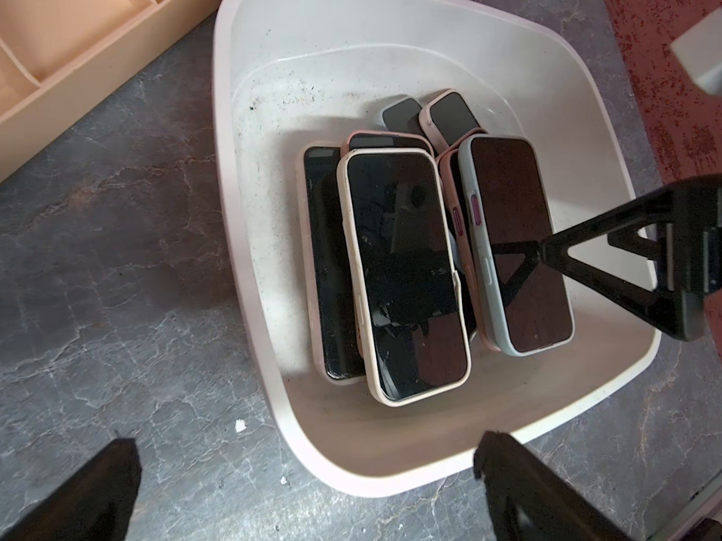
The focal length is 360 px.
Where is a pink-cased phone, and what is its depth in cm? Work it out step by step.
Location: (451, 202)
Endpoints: (445, 151), (486, 346)
Size in the image = sqrt((486 - 445)**2 + (346 - 151)**2) = 199 px
Physical size ~ 14.1 cm
Depth = focal length * physical size / size in the image = 360 * 14.1 / 199 = 25.5 cm
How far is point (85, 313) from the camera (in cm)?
20.3
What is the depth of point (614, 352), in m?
0.270
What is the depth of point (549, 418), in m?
0.210
